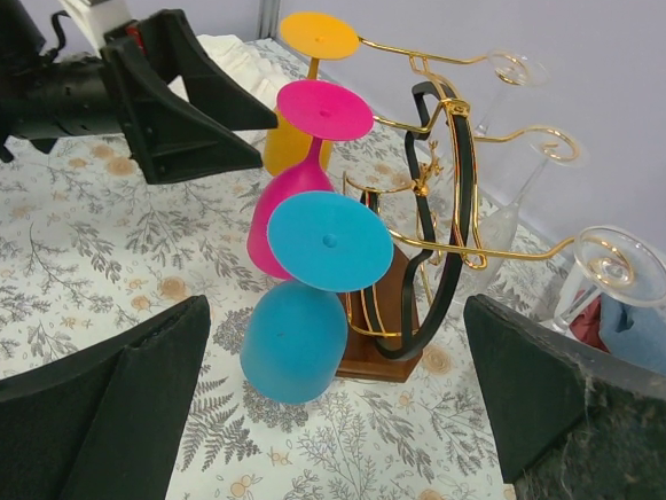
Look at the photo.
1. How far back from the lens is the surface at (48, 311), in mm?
About 468 mm
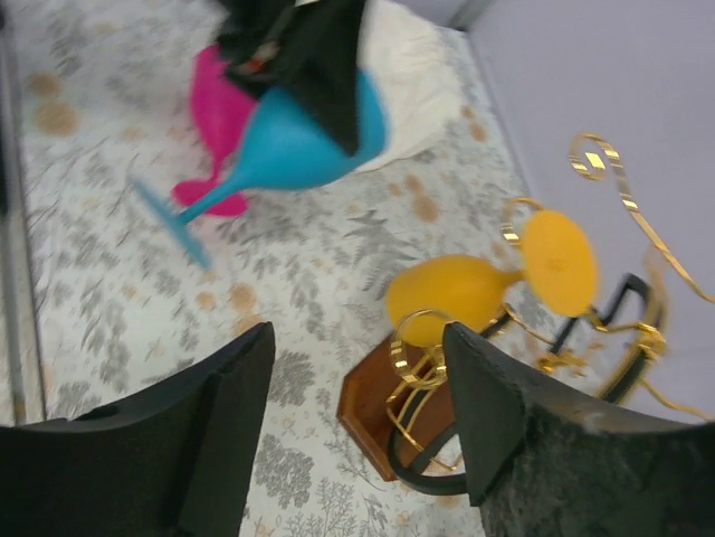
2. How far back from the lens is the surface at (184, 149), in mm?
About 487 mm
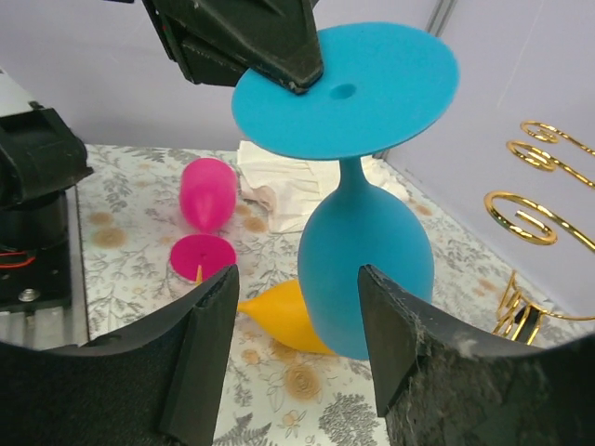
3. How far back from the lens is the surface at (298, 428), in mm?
About 327 mm
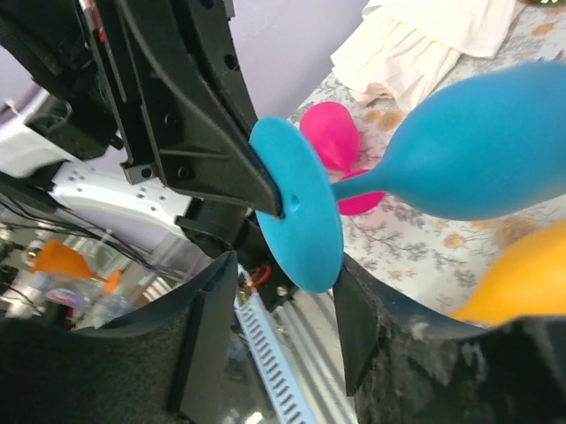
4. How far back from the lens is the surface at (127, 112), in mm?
About 189 mm
